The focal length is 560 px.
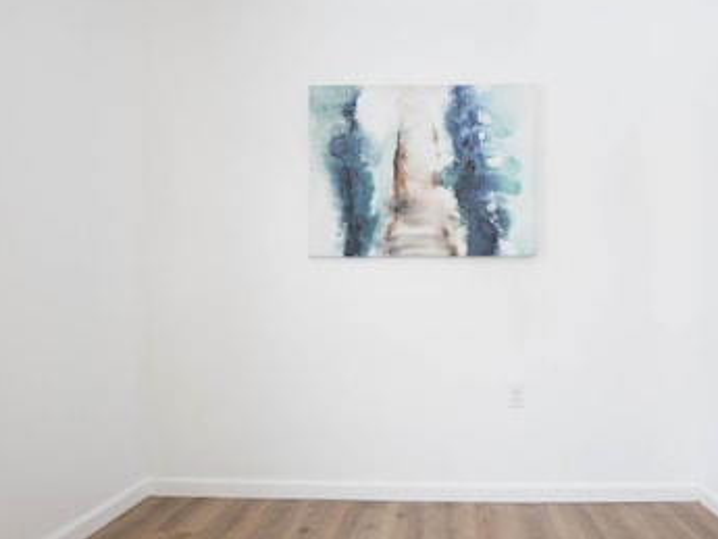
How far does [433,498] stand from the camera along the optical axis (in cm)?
280

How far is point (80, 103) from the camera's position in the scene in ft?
9.01

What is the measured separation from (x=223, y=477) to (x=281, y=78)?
83.1 inches

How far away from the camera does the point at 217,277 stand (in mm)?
3103

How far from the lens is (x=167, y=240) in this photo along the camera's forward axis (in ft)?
10.4

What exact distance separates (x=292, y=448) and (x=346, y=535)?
640 millimetres

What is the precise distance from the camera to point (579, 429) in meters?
2.71

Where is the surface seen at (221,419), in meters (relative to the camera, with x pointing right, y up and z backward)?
(-0.69, -0.79, -3.05)

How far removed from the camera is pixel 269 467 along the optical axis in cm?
299

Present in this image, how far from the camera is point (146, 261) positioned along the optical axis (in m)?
3.17

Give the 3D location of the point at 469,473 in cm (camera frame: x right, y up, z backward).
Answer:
(58, -107, -279)

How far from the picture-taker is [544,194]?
2.82 meters

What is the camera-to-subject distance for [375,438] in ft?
9.52

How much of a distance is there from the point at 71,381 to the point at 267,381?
85 centimetres

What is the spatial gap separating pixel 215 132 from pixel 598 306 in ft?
7.24

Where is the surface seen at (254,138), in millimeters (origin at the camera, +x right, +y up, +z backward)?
(-510, 676, -3107)

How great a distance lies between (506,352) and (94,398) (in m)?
1.96

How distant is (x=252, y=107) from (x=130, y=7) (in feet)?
2.40
